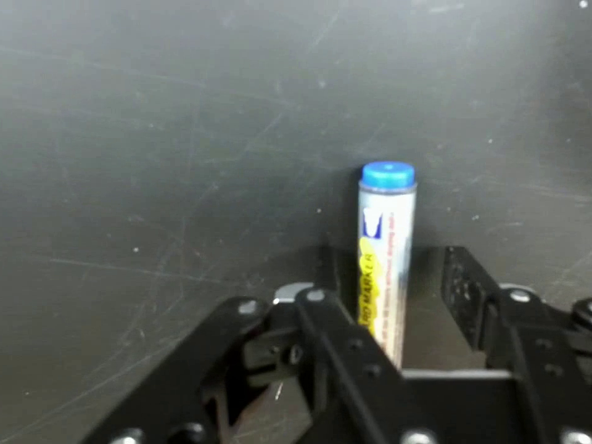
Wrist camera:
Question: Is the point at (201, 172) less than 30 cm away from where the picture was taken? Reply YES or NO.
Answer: YES

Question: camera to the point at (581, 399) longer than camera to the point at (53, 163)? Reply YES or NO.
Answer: NO

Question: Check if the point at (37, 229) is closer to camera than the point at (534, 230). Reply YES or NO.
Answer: YES

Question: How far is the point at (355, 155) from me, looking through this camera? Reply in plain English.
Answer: Approximately 16 cm.

